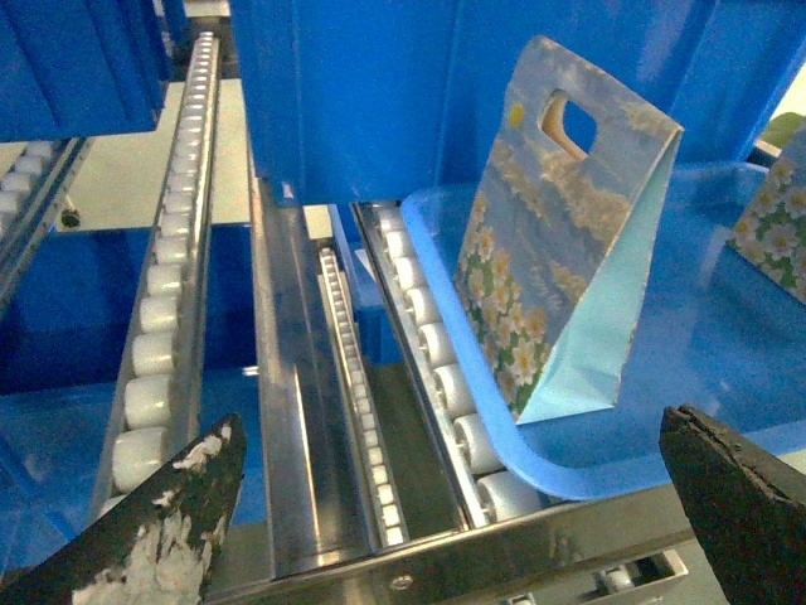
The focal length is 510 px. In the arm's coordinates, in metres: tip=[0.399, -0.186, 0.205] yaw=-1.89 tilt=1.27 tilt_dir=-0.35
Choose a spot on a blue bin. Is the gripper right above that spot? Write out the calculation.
Blue bin: pixel (375, 97)
Where the gripper would land: (418, 591)
Offset right in the picture ~ -0.027 m
Offset up in the picture ~ 0.283 m
Picture right, in the arm's axes = (cos(yaw), sin(yaw)) = (cos(-1.89), sin(-1.89)) = (-0.314, -0.949)
Picture up, in the arm's axes = (-sin(yaw), cos(yaw)) = (0.949, -0.314)
Move = offset right * picture right + offset up * picture up = -0.027 * (-0.314, -0.949) + 0.283 * (0.949, -0.314) = (0.277, -0.063) m
New position = tip + move = (0.399, -0.186) + (0.277, -0.063) = (0.676, -0.249) m
Length of the move = sqrt(0.277**2 + (-0.063)**2) = 0.284 m
Lined up (within 0.02 m)? 0.284 >= 0.02, so no
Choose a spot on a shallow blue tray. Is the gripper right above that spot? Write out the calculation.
Shallow blue tray: pixel (720, 337)
Where the gripper would land: (418, 591)
Offset right in the picture ~ 0.204 m
Offset up in the picture ~ 0.156 m
Picture right, in the arm's axes = (cos(yaw), sin(yaw)) = (cos(-1.89), sin(-1.89)) = (-0.314, -0.949)
Picture up, in the arm's axes = (-sin(yaw), cos(yaw)) = (0.949, -0.314)
Move = offset right * picture right + offset up * picture up = 0.204 * (-0.314, -0.949) + 0.156 * (0.949, -0.314) = (0.084, -0.243) m
New position = tip + move = (0.399, -0.186) + (0.084, -0.243) = (0.483, -0.429) m
Length of the move = sqrt(0.084**2 + (-0.243)**2) = 0.257 m
Lined up (within 0.02 m)? 0.257 >= 0.02, so no
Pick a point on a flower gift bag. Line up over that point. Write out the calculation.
Flower gift bag: pixel (556, 255)
Where the gripper would land: (418, 591)
Offset right in the picture ~ 0.058 m
Offset up in the picture ~ 0.117 m
Picture right, in the arm's axes = (cos(yaw), sin(yaw)) = (cos(-1.89), sin(-1.89)) = (-0.314, -0.949)
Picture up, in the arm's axes = (-sin(yaw), cos(yaw)) = (0.949, -0.314)
Move = offset right * picture right + offset up * picture up = 0.058 * (-0.314, -0.949) + 0.117 * (0.949, -0.314) = (0.093, -0.092) m
New position = tip + move = (0.399, -0.186) + (0.093, -0.092) = (0.492, -0.278) m
Length of the move = sqrt(0.093**2 + (-0.092)**2) = 0.131 m
Lined up before the move (within 0.02 m)? 0.131 >= 0.02, so no
